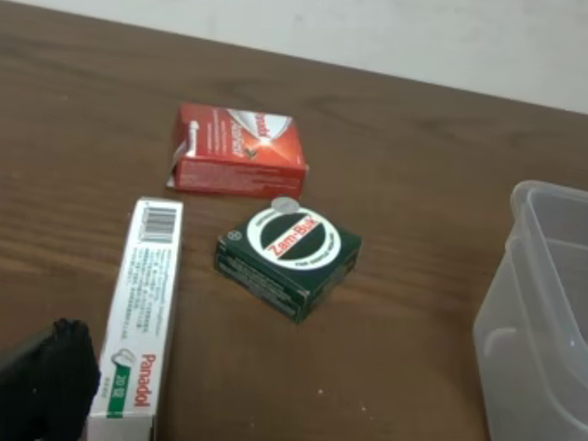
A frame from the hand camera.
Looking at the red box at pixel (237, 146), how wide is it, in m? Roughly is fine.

The red box at pixel (237, 146): about 0.09 metres.

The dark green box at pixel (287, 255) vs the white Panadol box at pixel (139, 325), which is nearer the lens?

The white Panadol box sits closer.

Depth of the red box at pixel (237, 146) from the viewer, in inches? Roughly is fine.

About 15 inches from the camera.

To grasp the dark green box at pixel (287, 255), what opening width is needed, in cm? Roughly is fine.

Close to 6 centimetres.

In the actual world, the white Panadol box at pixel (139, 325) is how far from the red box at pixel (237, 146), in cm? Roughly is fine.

~18 centimetres

